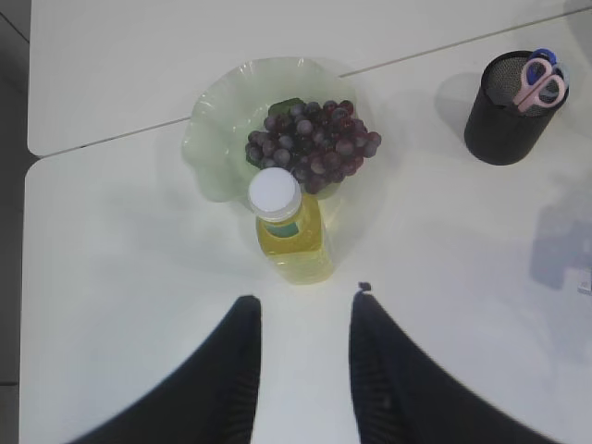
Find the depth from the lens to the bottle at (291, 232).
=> 39.2 centimeters
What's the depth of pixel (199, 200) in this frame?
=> 59.2 centimeters
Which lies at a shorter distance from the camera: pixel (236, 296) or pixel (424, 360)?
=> pixel (424, 360)
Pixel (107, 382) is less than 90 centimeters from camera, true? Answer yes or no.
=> yes
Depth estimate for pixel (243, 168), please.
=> 59.0 centimeters
